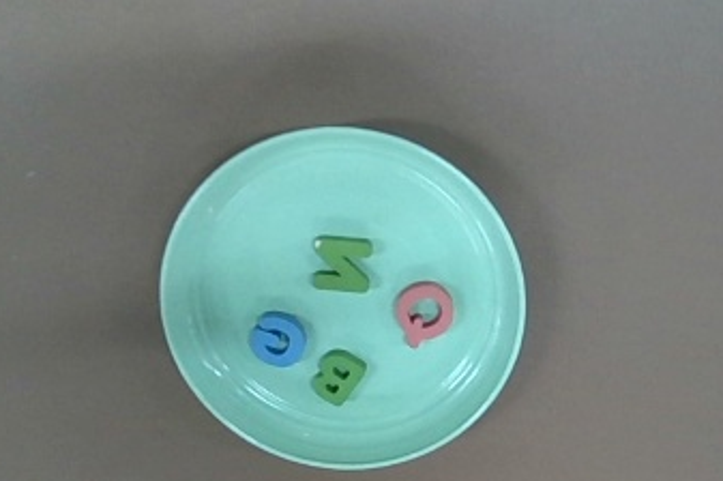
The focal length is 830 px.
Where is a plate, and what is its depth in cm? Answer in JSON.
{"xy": [344, 299], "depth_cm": 47.2}
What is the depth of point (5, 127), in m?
0.446
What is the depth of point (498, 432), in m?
0.504
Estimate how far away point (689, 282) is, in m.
0.459
